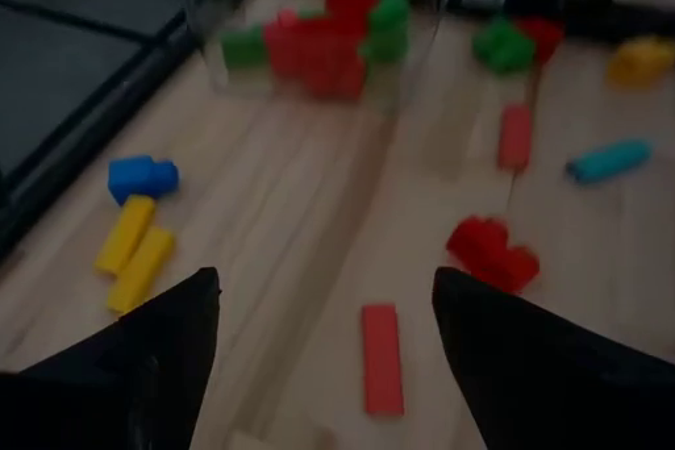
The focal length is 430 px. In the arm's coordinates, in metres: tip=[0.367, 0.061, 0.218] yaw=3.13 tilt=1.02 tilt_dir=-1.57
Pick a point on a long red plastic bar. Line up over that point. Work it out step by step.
Long red plastic bar: at (382, 358)
Going straight down, the gripper lands: below the image
Gap right in the image ≈ 0.045 m
Gap up in the image ≈ 0.055 m
Image right, in the arm's axes = (cos(yaw), sin(yaw)) = (cos(3.13), sin(3.13)) = (-1.000, 0.012)
Image up, in the arm's axes = (-sin(yaw), cos(yaw)) = (-0.012, -1.000)
Move = gap right * image right + gap up * image up = 0.045 * (-1.000, 0.012) + 0.055 * (-0.012, -1.000) = (-0.046, -0.054) m
Target = tip + move = (0.367, 0.061) + (-0.046, -0.054) = (0.321, 0.007) m
Length of the move = sqrt((-0.046)^2 + (-0.054)^2) = 0.071 m
Lined up to begin with (within 0.02 m)? 0.071 >= 0.02, so no
